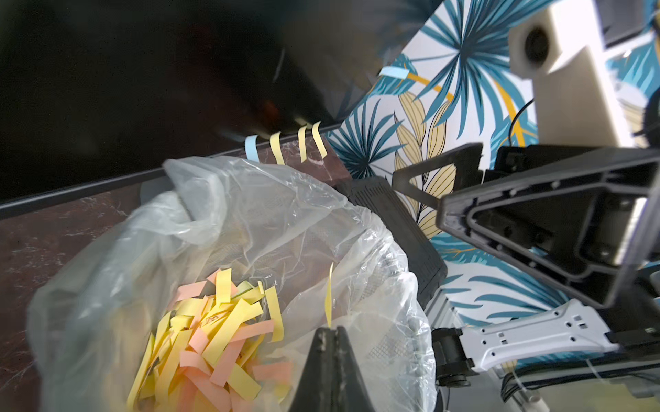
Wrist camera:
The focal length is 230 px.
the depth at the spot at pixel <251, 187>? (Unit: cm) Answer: Estimated at 20.0 cm.
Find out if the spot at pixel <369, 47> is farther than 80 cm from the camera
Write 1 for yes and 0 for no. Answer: 0
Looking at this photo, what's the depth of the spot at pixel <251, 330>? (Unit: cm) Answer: Roughly 31.0 cm.
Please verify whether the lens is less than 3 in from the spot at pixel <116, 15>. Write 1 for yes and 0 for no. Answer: 0
